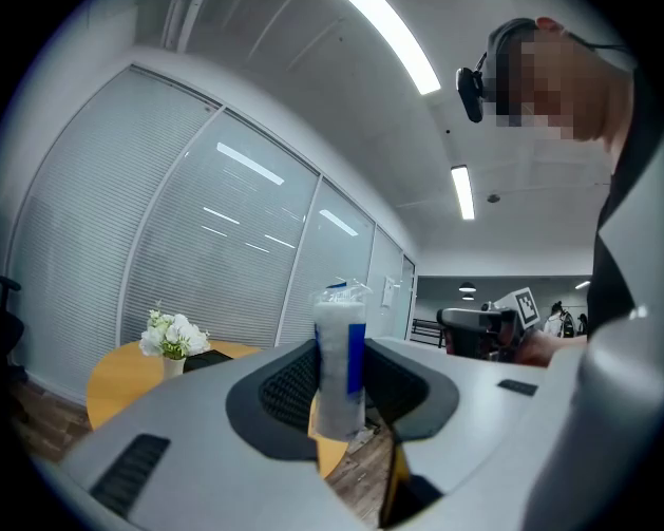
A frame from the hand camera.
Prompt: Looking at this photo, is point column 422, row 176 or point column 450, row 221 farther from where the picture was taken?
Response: Point column 450, row 221 is the more distant one.

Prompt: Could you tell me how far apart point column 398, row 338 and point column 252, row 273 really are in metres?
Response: Straight line: 2.96 m.

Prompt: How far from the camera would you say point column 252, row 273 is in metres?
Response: I'd say 1.09 m.

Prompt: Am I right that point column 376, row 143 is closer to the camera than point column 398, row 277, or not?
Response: yes

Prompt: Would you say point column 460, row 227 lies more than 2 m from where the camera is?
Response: yes

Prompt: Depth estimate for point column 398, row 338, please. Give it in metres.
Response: It's about 2.88 m away.

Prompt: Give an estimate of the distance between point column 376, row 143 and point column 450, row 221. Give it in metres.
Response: Roughly 2.50 m.

